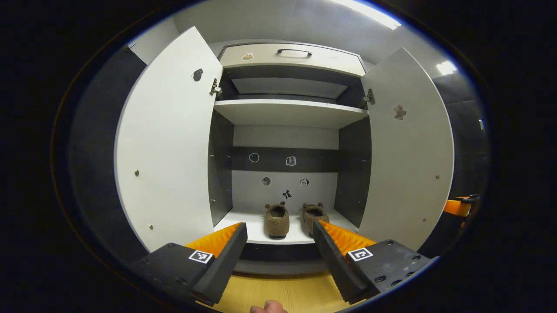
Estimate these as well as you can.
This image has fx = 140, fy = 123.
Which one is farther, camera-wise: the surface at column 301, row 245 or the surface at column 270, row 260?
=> the surface at column 301, row 245
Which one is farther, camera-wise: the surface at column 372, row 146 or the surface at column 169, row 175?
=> the surface at column 372, row 146
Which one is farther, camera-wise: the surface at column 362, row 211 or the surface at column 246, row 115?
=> the surface at column 246, row 115
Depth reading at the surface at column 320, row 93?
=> about 56.2 cm
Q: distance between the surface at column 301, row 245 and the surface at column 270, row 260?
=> about 18.4 cm
